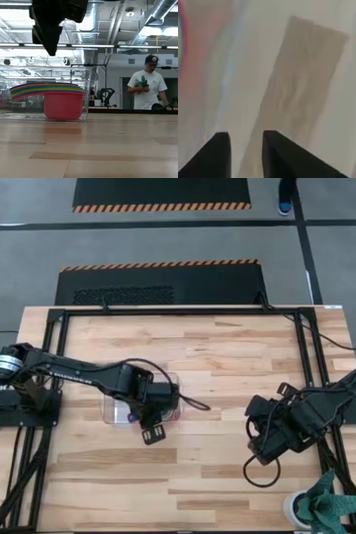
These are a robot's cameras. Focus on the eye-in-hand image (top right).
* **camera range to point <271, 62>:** 244mm.
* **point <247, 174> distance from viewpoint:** 252mm.
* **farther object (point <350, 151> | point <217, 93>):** Point <350, 151>.
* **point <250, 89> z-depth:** 242mm.
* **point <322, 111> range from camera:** 264mm.
